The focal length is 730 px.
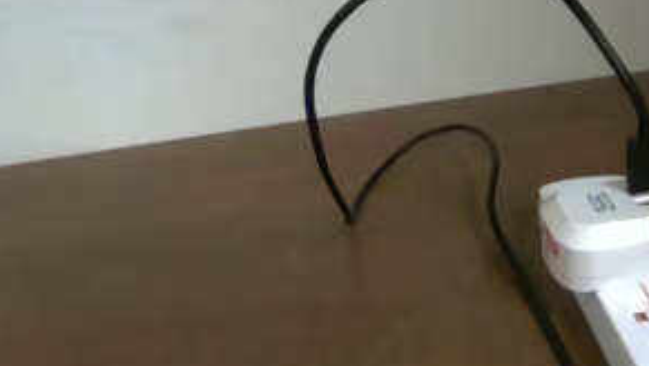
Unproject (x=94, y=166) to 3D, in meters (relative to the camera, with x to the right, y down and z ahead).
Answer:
(-0.200, -0.014, 0.617)

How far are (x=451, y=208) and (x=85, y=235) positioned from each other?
0.26m

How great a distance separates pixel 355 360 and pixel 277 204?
0.18m

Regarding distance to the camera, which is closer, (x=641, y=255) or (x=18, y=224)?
(x=641, y=255)

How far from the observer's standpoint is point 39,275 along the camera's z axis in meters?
0.47

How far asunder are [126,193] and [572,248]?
1.143ft

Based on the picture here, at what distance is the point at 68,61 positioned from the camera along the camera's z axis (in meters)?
0.60

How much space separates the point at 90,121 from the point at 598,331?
18.01 inches

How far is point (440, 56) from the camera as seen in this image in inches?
24.61

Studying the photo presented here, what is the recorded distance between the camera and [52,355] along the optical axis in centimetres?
39.3

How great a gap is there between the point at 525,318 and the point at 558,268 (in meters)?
0.04

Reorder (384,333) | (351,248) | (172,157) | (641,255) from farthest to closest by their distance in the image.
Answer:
(172,157)
(351,248)
(384,333)
(641,255)

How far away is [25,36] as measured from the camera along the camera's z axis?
59.1cm

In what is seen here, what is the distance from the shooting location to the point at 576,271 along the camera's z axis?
0.35 m

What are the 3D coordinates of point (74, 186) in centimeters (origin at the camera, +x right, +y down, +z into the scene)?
(-20.7, 0.3, 58.6)

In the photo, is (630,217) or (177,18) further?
(177,18)

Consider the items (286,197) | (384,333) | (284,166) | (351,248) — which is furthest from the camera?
(284,166)

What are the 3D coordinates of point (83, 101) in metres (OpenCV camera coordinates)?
(-0.210, -0.071, 0.620)

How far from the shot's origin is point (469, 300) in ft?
1.30

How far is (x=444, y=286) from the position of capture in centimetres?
40.8

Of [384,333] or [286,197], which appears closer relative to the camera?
[384,333]

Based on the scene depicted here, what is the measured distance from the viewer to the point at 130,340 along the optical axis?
0.40m

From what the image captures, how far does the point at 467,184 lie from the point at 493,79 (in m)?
0.16
